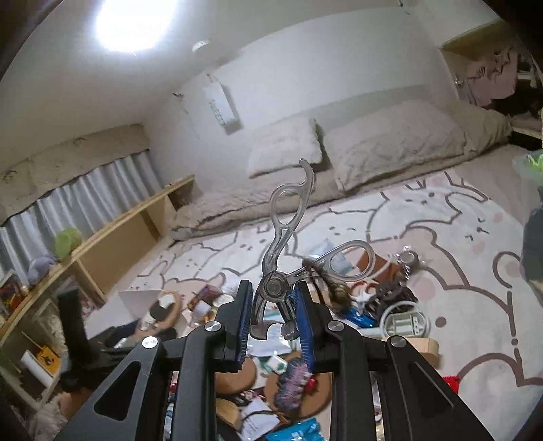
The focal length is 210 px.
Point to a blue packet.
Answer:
(296, 432)

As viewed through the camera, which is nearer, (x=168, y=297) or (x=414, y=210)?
(x=168, y=297)

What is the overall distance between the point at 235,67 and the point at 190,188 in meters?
0.93

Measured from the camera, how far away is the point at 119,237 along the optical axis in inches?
39.92

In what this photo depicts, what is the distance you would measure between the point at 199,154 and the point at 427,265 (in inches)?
56.86

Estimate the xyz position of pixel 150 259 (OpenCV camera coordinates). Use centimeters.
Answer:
(-68.2, 14.3, 101.0)

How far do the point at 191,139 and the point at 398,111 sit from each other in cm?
129.3

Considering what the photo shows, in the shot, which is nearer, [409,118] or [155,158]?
[409,118]

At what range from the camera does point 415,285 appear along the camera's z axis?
31.2 cm

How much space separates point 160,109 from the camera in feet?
3.90

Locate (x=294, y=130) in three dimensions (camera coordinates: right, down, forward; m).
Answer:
(0.108, -0.528, 0.974)

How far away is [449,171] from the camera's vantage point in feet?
1.75

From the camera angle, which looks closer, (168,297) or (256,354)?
(168,297)

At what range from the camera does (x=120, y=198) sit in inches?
43.95

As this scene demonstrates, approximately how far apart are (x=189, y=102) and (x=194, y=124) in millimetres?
168

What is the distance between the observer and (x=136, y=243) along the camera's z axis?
44.34 inches

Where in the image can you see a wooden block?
(420, 348)

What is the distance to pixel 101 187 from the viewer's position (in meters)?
0.97

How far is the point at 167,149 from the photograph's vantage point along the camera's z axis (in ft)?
4.45
